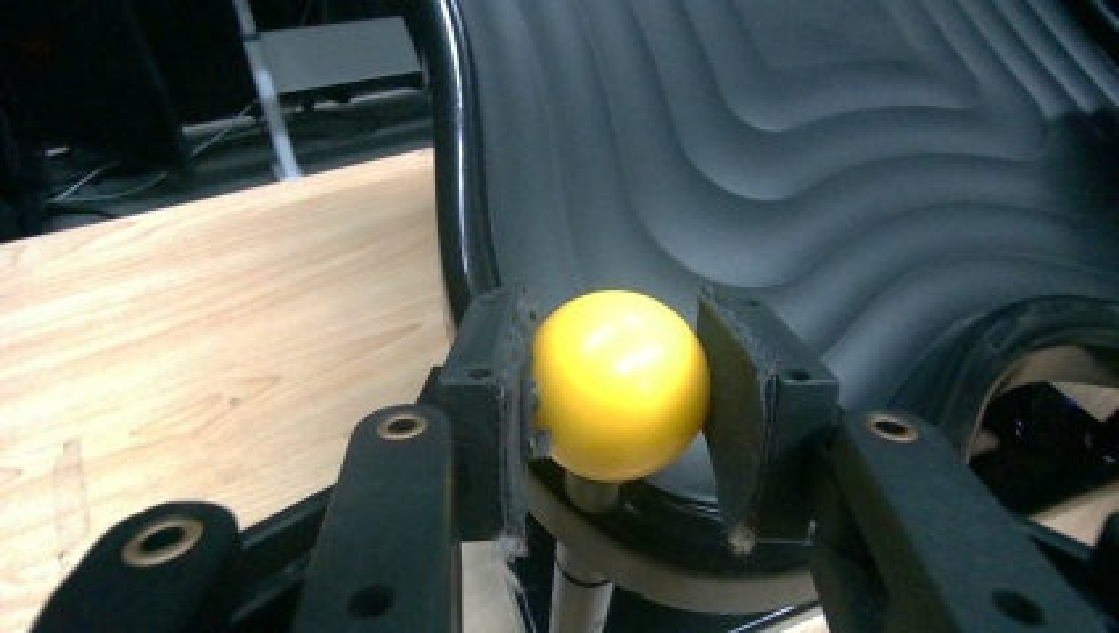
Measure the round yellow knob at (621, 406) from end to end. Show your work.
True size ≈ 3.1 cm
Opposite edges: (621, 291), (621, 481)
Apparent size = 481 - 291 = 190 px
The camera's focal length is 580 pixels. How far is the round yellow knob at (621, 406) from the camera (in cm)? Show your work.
Distance = focal length · true size / apparent size = 580 · 3.1 / 190 = 9.5 cm
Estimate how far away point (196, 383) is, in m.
0.266
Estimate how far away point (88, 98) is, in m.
1.342
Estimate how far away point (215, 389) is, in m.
0.264
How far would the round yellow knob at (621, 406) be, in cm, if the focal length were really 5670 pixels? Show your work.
Distance = focal length · true size / apparent size = 5670 · 3.1 / 190 = 92.5 cm
